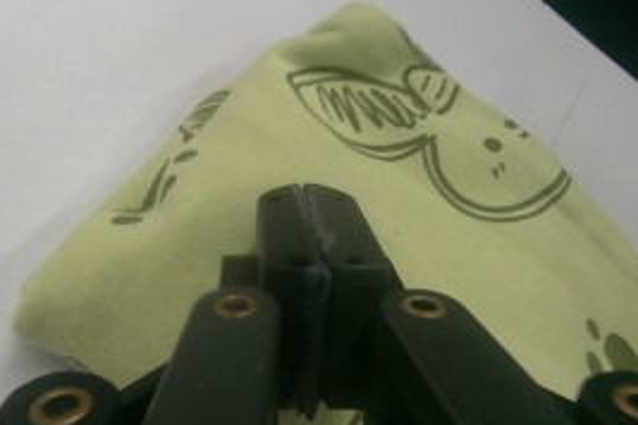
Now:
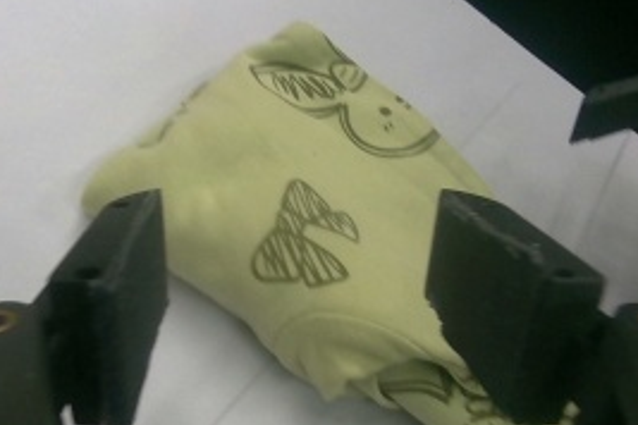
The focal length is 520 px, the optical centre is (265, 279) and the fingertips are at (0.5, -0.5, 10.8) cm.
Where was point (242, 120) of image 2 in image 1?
[281, 168]
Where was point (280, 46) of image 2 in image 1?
[330, 42]
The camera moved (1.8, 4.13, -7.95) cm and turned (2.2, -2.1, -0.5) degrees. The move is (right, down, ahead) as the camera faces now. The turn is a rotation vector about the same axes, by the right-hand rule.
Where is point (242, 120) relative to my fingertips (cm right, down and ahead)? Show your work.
In image 1: (281, 168)
Lens distortion: small
Without the rotation = (281, 168) rotated by (-2.2, 2.1, 0.5) degrees = (301, 189)
Shift in y = 189 - 120 = 69 px
Pixels from centre = 189 - 279 = -90 px
Depth = (focal length · move down - pixels from centre · move ahead) / shift = (520 · 4.13 - (-90) · (-7.95)) / 69 = (2147.6 - 715.5) / 69 = 1432.1 / 69 = 20.8 cm
Right of the camera = (x - centre x) · depth / focal length = (242 - 265) · 20.8 / 520 = -0.9 cm
Down from the camera = (y - centre y) · depth / focal length = (120 - 279) · 20.8 / 520 = -6.4 cm
From the fingertips = (right, down, depth) - fingertips = (-0.9, -6.4, 20.8) - (0.5, -0.5, 10.8) = (-1.4, -5.9, 10.0) cm
If I closed now, would that point be between the fingertips? no
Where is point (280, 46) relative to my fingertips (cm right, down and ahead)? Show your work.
In image 1: (330, 42)
Lens distortion: small
Without the rotation = (330, 42) rotated by (-2.2, 2.1, 0.5) degrees = (350, 65)
Shift in x = 350 - 280 = 70 px
Pixels from centre = 350 - 265 = 85 px
Depth = (focal length · move right - pixels from centre · move ahead) / shift = (520 · 1.8 - 85 · (-7.95)) / 70 = (936 - (-675.75)) / 70 = 1611.75 / 70 = 23.0 cm
Right of the camera = (x - centre x) · depth / focal length = (280 - 265) · 23.0 / 520 = 0.7 cm
Down from the camera = (y - centre y) · depth / focal length = (46 - 279) · 23.0 / 520 = -10.3 cm
From the fingertips = (right, down, depth) - fingertips = (0.7, -10.3, 23.0) - (0.5, -0.5, 10.8) = (0.2, -9.8, 12.2) cm
If I closed now, would that point be between the fingertips? no
